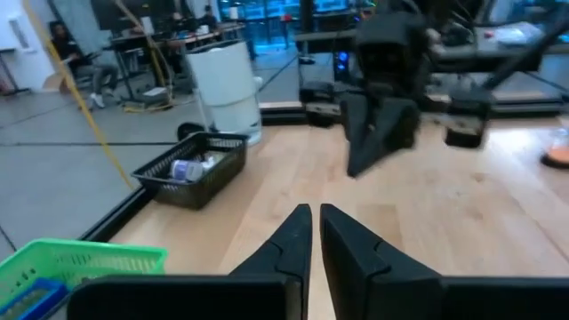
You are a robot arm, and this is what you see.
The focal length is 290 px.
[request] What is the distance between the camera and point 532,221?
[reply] 0.309 m
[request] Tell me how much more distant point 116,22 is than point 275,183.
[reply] 3.258 m
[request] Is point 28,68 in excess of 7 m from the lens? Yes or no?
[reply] no
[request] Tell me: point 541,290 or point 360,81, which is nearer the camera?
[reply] point 541,290
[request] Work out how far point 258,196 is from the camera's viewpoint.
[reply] 0.410 m
